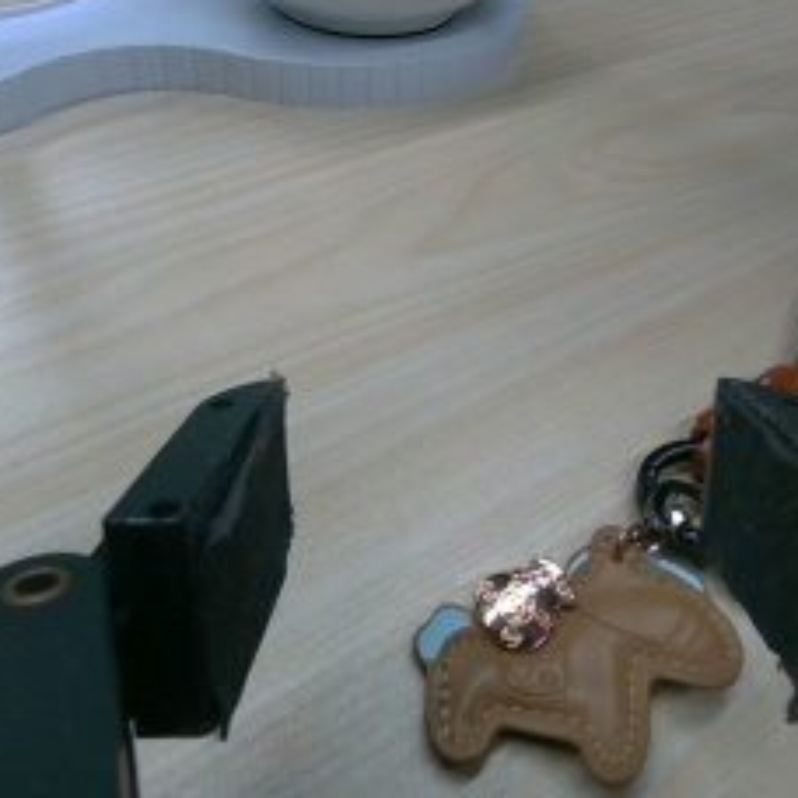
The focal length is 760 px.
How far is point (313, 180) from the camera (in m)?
0.231
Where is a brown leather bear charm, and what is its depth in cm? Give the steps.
Pixel: (642, 631)
Opposite edges: (436, 742), (713, 606)
Apparent size = √((713 - 436)² + (742 - 606)²) = 309 px
Actual size ≈ 5.5 cm
Distance = focal length × actual size / apparent size = 760 × 5.5 / 309 = 13.5 cm
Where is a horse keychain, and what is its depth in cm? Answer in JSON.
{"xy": [544, 663], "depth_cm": 13.0}
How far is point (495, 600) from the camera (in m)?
0.137
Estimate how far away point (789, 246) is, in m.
0.232
